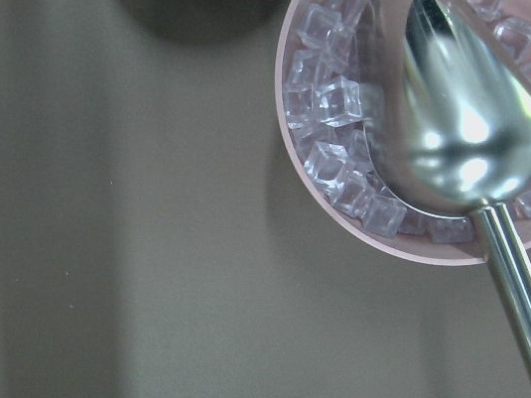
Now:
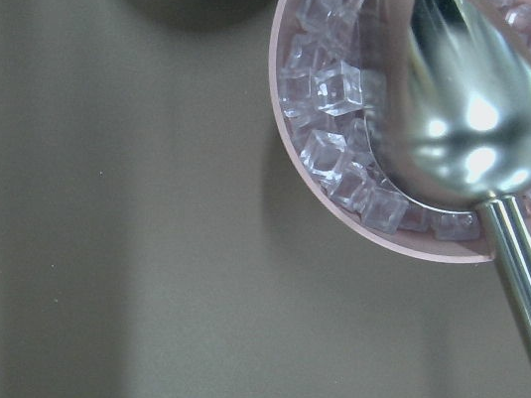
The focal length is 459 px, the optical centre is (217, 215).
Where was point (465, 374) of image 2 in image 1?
[462, 366]
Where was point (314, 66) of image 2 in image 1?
[315, 80]
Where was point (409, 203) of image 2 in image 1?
[407, 210]
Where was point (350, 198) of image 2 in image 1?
[352, 204]
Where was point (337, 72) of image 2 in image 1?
[338, 86]
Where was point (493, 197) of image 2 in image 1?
[486, 204]
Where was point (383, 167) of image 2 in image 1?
[382, 175]
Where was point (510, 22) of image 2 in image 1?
[498, 35]
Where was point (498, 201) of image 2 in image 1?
[490, 208]
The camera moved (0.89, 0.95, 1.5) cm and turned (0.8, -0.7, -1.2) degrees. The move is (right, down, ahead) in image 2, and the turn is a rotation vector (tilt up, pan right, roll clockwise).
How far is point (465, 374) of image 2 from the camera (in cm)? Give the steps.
Match in image 1: (462, 366)
Lens distortion: small
Corrected for the turn = (462, 366) rotated by (-0.8, 0.7, 1.2) degrees = (467, 379)
Parallax in y = 379 - 374 = 5 px, too small to triangulate
Estimated depth ≈ 33.7 cm
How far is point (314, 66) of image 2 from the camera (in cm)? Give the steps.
Match in image 1: (315, 80)
Lens distortion: small
Corrected for the turn = (315, 80) rotated by (-0.8, 0.7, 1.2) degrees = (323, 89)
Parallax in y = 89 - 66 = 23 px
Pixels from centre = 89 - 215 = -126 px
Depth = (focal length * move down - pixels from centre * move ahead) / parallax = (459 * 0.95 - (-126) * 1.5) / 23 = (436.05 - (-189)) / 23 = 625.05 / 23 = 27.2 cm
